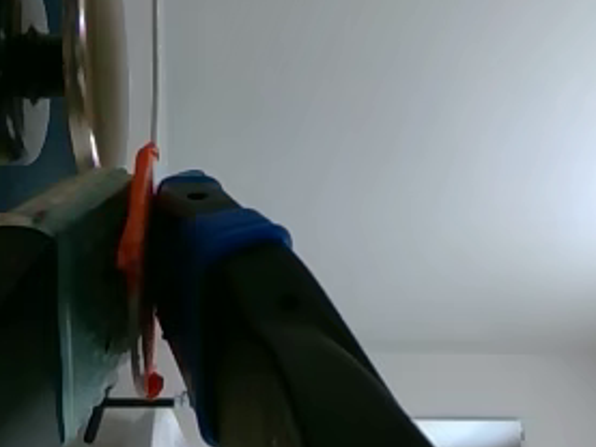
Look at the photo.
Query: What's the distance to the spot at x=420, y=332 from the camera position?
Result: 253.3 cm
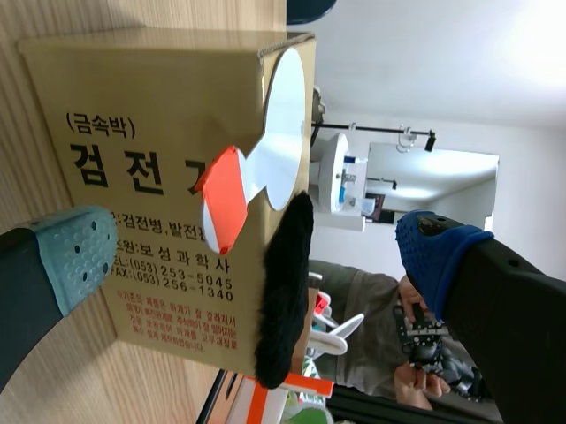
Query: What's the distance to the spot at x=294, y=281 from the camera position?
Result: 17.6 cm
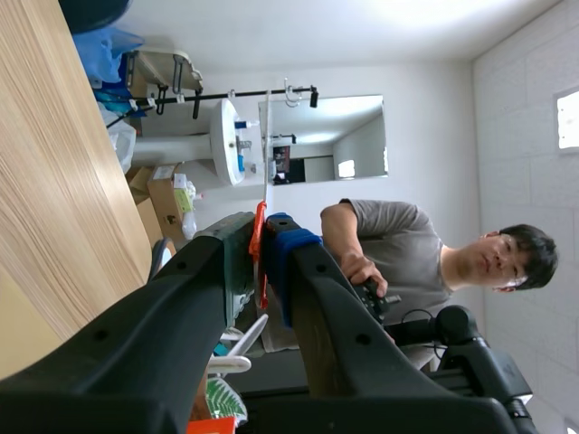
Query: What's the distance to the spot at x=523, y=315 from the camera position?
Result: 220.5 cm
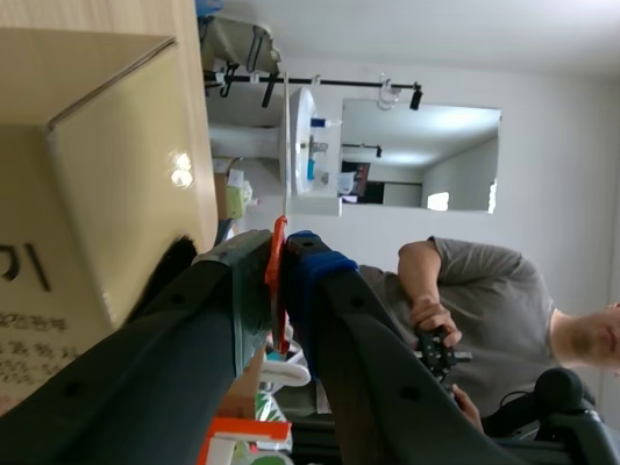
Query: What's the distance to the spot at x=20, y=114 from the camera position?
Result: 12.2 cm
